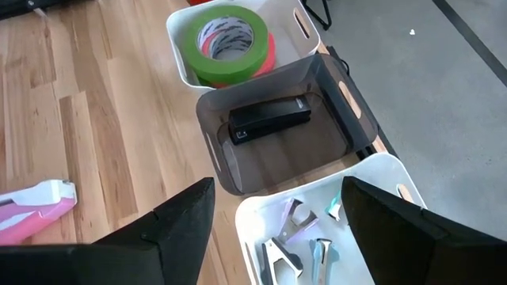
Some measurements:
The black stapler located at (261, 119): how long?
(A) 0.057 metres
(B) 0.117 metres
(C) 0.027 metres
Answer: B
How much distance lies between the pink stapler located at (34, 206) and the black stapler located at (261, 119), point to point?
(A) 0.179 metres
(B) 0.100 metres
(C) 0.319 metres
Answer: C
